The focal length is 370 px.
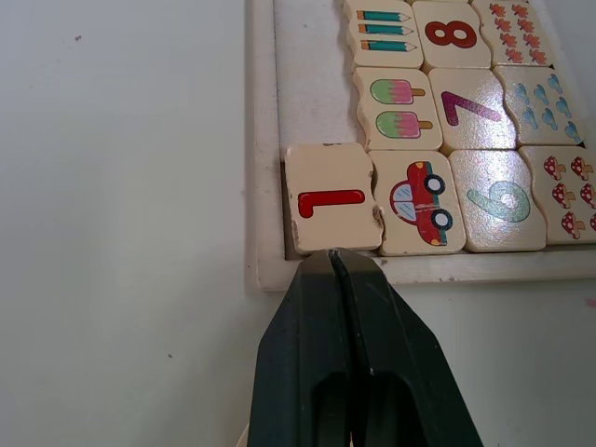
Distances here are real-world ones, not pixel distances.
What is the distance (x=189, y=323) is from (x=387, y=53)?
11.7 cm

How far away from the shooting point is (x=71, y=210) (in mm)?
108

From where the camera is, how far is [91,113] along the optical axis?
120mm

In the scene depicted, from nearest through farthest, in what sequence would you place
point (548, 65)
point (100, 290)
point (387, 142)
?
point (100, 290), point (387, 142), point (548, 65)

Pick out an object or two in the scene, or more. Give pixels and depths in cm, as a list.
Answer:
- puzzle board [262,167]: 11.7 cm

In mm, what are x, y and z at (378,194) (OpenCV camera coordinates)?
(25, -9, 115)

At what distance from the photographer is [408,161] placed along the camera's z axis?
0.12 meters

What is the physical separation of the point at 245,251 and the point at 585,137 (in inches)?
5.29

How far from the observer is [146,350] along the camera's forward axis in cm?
9.6

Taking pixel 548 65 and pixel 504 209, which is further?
pixel 548 65

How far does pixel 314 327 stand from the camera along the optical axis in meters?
0.07

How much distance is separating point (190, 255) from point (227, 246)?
11 mm

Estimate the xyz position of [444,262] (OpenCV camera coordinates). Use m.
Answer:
(0.045, 0.012, 0.111)

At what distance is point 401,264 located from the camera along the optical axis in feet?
0.36

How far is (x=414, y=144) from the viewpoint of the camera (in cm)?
12.3

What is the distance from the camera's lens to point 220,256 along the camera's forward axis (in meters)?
0.11

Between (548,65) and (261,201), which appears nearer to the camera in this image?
(261,201)

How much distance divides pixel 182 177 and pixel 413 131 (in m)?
0.08
